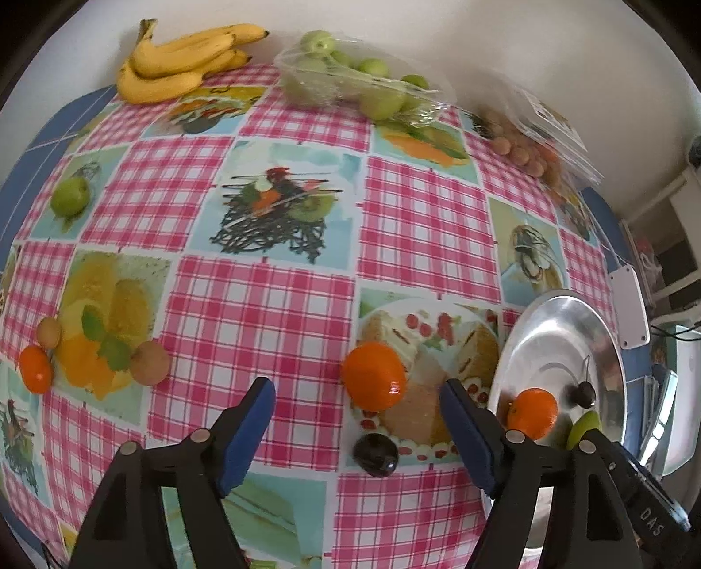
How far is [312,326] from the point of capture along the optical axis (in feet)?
0.54

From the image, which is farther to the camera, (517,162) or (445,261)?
(517,162)

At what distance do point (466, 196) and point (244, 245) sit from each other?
20.1 centimetres

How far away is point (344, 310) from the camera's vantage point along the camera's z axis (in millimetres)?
171

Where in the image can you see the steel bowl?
(613,350)

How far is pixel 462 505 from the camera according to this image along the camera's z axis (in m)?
0.13

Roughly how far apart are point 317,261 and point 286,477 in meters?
0.14

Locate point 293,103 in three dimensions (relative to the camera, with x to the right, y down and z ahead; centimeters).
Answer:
(-6.1, -19.6, 24.1)

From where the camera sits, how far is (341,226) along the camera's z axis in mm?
195

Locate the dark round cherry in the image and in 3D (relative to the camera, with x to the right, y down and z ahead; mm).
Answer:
(376, 454), at (13, 89, 123)

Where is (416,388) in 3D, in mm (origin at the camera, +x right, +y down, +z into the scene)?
(42, 66, 161)

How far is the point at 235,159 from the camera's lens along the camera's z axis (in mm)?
201

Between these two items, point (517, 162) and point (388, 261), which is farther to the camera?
point (517, 162)

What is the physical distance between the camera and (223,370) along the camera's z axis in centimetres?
14.2

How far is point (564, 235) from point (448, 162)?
0.585 feet

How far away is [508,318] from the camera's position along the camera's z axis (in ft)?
0.64

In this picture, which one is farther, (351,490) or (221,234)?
(221,234)

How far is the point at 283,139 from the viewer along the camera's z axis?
0.22 meters

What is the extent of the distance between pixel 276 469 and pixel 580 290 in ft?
1.15
